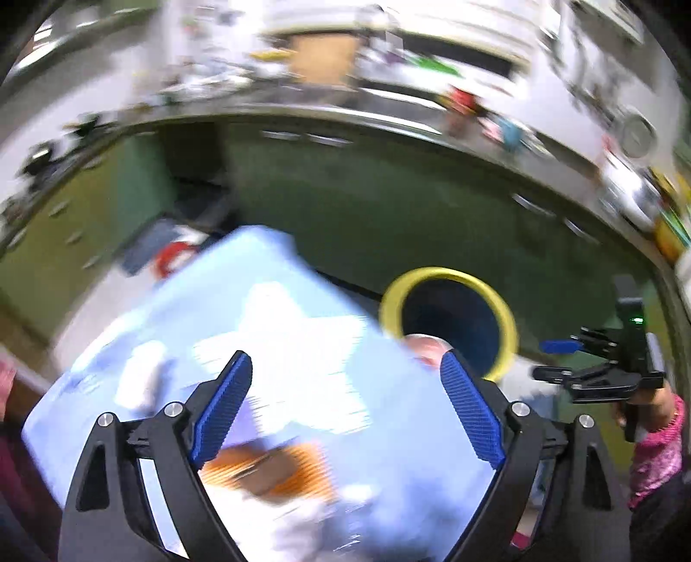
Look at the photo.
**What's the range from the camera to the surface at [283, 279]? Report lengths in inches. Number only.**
14.7

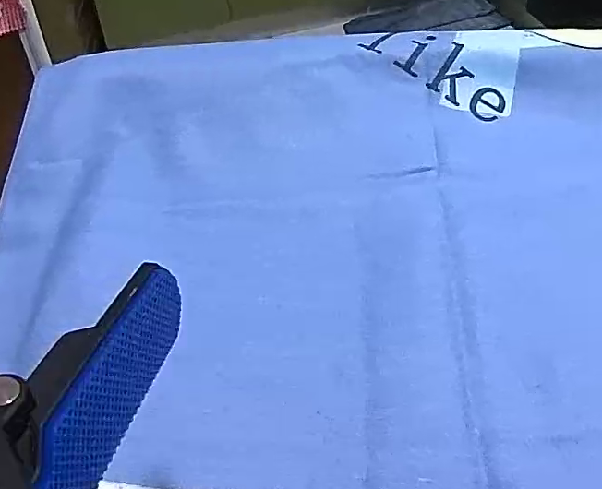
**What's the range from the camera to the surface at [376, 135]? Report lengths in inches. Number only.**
10.4

